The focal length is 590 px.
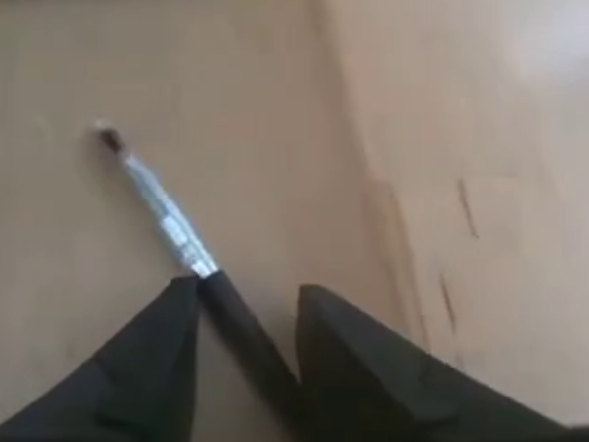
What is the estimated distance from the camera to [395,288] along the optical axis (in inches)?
4.64

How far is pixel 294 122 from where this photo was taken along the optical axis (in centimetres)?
13.3

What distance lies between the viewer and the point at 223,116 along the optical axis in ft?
0.430

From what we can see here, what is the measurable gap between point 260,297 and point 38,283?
0.044 meters

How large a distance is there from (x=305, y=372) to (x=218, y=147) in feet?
0.173

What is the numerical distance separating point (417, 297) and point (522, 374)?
22 millimetres

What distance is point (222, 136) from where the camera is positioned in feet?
0.424

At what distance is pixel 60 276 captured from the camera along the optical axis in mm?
113

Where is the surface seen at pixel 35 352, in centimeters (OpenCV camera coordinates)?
(-5.0, 2.5, 10.7)

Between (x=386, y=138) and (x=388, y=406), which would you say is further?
(x=386, y=138)

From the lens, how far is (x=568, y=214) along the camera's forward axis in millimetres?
125

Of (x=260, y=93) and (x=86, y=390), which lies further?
(x=260, y=93)

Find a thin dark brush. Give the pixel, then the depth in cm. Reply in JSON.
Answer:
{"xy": [171, 221], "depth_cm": 11.8}

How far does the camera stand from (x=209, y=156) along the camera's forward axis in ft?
0.417

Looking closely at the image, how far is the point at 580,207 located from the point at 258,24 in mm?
79

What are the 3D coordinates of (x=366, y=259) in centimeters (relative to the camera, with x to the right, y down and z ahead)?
(1.4, 0.8, 12.1)

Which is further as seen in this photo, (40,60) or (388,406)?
(40,60)

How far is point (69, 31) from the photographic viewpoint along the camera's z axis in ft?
0.428
